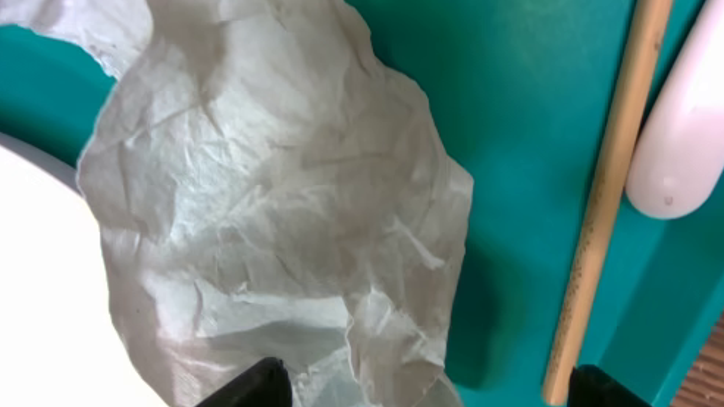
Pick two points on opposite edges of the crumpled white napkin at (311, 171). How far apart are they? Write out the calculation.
Actual span ~ 7.3 cm
Opposite edges: (107, 277), (430, 110)
Span in the image = sqrt((430 - 107)**2 + (277 - 110)**2) = 364 px
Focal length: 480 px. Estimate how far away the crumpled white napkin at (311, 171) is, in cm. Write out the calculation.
Distance from the camera = focal length * actual span / span in the image = 480 * 7.3 / 364 = 9.6 cm
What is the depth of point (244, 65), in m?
0.090
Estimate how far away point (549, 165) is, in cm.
12.5
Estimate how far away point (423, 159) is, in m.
0.104
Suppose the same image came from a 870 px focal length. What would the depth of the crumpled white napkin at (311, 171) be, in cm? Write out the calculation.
Distance from the camera = focal length * actual span / span in the image = 870 * 7.3 / 364 = 17.4 cm
